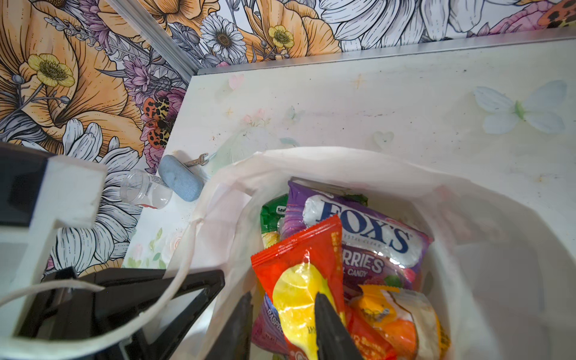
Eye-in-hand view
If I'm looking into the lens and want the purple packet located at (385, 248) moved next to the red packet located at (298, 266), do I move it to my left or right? right
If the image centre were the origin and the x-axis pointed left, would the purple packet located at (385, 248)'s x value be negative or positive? negative
